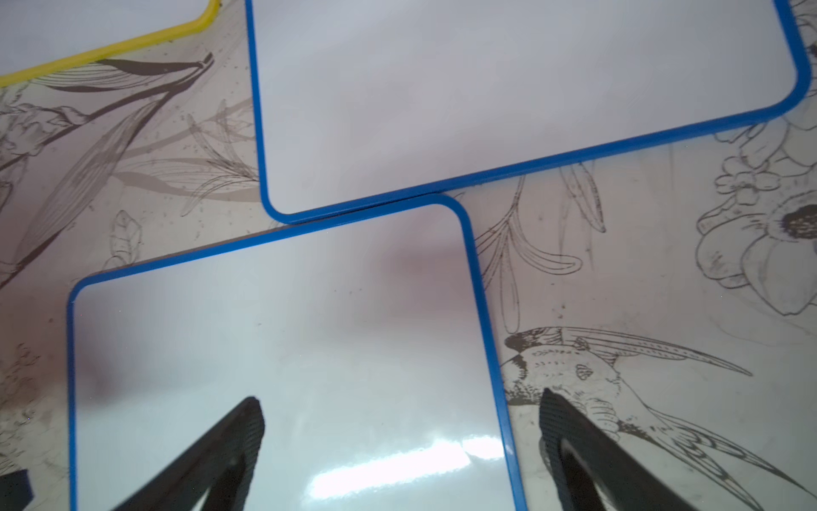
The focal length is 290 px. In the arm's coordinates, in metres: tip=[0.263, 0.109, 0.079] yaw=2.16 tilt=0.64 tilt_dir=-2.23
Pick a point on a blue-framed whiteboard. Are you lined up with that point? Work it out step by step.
Blue-framed whiteboard: at (330, 316)
Where the gripper would land, going straight down: (431, 363)
Gap right in the picture ~ -0.063 m
Gap up in the picture ~ 0.023 m
Picture right, in the arm's axes = (cos(yaw), sin(yaw)) = (cos(2.16), sin(2.16)) = (-0.556, 0.831)
Picture up, in the arm's axes = (-sin(yaw), cos(yaw)) = (-0.831, -0.556)
Move = gap right * picture right + gap up * picture up = -0.063 * (-0.556, 0.831) + 0.023 * (-0.831, -0.556) = (0.016, -0.065) m
New position = tip + move = (0.263, 0.109) + (0.016, -0.065) = (0.279, 0.044) m
Length of the move = sqrt(0.016**2 + (-0.065)**2) = 0.067 m
Lined up (within 0.02 m)? 0.067 >= 0.02, so no
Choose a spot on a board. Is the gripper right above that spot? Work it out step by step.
Board: at (83, 25)
Where the gripper would land, going straight down: (431, 363)
Gap right in the picture ~ -0.297 m
Gap up in the picture ~ 0.249 m
Picture right, in the arm's axes = (cos(yaw), sin(yaw)) = (cos(2.16), sin(2.16)) = (-0.556, 0.831)
Picture up, in the arm's axes = (-sin(yaw), cos(yaw)) = (-0.831, -0.556)
Move = gap right * picture right + gap up * picture up = -0.297 * (-0.556, 0.831) + 0.249 * (-0.831, -0.556) = (-0.042, -0.385) m
New position = tip + move = (0.263, 0.109) + (-0.042, -0.385) = (0.221, -0.276) m
Length of the move = sqrt((-0.042)**2 + (-0.385)**2) = 0.387 m
Lined up (within 0.02 m)? 0.387 >= 0.02, so no
